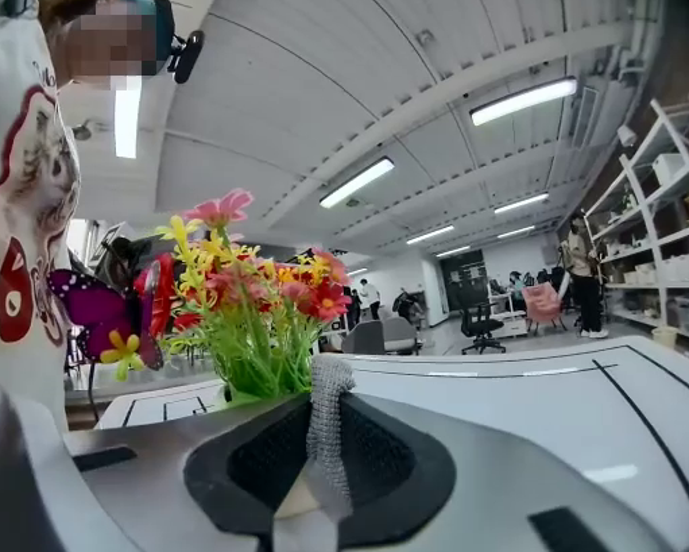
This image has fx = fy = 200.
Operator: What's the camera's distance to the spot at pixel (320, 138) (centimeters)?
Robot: 226.1 centimeters
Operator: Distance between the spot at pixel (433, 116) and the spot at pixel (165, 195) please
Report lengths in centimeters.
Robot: 384.5 centimeters
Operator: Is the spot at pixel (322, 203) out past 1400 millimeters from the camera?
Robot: Yes
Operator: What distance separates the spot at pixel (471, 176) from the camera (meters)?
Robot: 3.270 meters
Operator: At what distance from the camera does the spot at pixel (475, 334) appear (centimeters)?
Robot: 269.2 centimeters
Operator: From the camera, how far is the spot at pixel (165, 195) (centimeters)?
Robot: 233.0 centimeters
